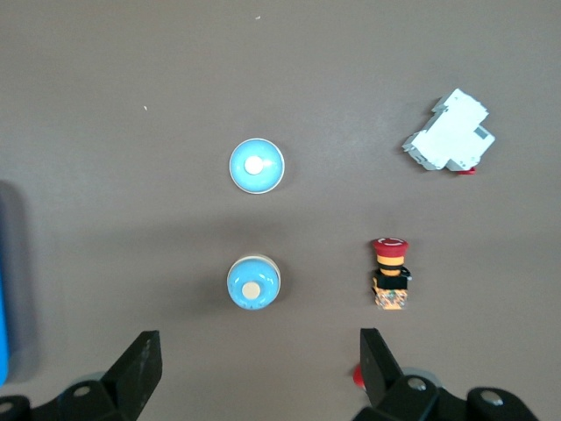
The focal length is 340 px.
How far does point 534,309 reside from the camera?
0.401 metres

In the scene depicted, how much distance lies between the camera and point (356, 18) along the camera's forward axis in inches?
14.85

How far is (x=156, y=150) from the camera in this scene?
0.402 meters

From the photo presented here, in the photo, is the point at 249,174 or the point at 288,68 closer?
the point at 249,174

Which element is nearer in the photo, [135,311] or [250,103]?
[250,103]

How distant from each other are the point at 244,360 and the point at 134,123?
0.320m

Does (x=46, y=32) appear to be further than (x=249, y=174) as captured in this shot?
Yes

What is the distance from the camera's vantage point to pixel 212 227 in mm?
409

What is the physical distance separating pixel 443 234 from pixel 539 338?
17.3cm

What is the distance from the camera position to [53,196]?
41.3cm

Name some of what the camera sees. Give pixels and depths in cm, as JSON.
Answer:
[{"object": "orange-red switch", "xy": [389, 274], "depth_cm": 37.9}]

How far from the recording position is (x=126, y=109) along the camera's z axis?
399 millimetres

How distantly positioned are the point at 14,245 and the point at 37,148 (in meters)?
0.126

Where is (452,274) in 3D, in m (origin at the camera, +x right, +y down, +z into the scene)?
(0.203, 0.075, 0.402)

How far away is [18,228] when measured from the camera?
42.0cm

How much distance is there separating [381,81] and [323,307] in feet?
0.898

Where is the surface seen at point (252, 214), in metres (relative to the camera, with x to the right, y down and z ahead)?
(-0.036, 0.003, 0.406)

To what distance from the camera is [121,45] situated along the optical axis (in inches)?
15.41
